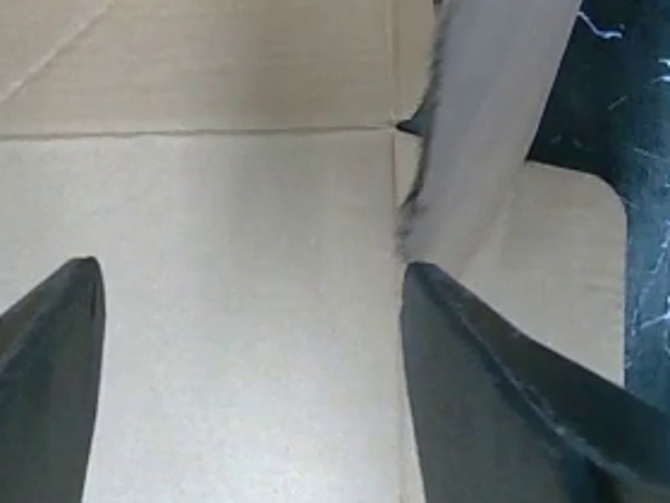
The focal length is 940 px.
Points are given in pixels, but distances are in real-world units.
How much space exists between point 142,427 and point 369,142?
10.8cm

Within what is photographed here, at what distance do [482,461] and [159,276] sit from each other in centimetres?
18.2

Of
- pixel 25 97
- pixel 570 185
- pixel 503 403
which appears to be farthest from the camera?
pixel 25 97

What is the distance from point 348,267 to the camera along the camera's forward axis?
260 mm

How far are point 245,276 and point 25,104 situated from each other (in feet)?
0.274

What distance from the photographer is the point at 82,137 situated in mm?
269

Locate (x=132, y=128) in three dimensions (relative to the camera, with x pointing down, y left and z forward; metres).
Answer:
(-0.035, 0.058, 0.266)

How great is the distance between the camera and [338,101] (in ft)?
0.833

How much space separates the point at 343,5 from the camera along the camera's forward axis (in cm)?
25.0

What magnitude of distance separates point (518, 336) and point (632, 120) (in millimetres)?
147

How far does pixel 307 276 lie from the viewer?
263 millimetres

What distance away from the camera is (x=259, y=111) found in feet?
0.847

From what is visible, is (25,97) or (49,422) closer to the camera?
(49,422)

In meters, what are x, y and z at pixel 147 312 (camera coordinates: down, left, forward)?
(0.018, 0.055, 0.273)

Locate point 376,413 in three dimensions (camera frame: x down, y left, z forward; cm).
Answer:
(4.4, -1.1, 26.6)

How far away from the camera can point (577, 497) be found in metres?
0.072

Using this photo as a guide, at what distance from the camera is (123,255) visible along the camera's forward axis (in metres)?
0.272

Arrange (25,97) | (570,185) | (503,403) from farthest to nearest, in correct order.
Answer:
(25,97)
(570,185)
(503,403)

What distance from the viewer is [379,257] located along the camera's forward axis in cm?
25.8

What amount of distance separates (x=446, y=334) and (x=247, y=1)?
0.162 meters
